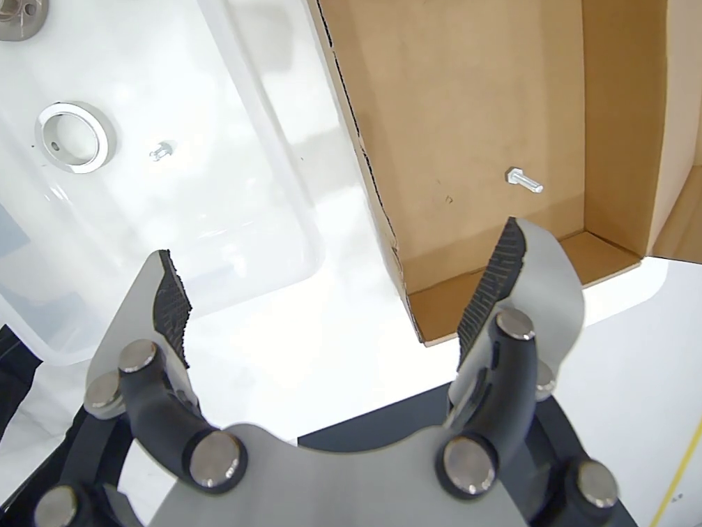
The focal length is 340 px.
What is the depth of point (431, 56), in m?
0.25
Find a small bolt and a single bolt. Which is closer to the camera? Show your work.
Small bolt: at (162, 151), depth ≈ 25.3 cm
Single bolt: at (524, 181), depth ≈ 29.7 cm
Depths: 25.3 < 29.7
Closer: small bolt
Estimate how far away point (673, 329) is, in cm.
161.8
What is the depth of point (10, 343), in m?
0.87
